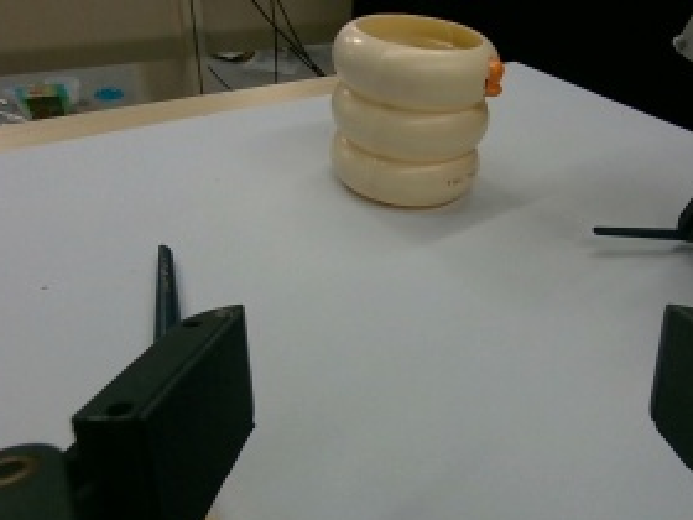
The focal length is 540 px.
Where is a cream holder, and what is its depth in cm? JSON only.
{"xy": [417, 65], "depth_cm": 29.2}
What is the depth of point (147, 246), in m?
0.289
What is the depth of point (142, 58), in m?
1.381
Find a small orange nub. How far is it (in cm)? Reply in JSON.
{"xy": [496, 68], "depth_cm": 31.4}
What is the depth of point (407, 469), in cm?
20.5
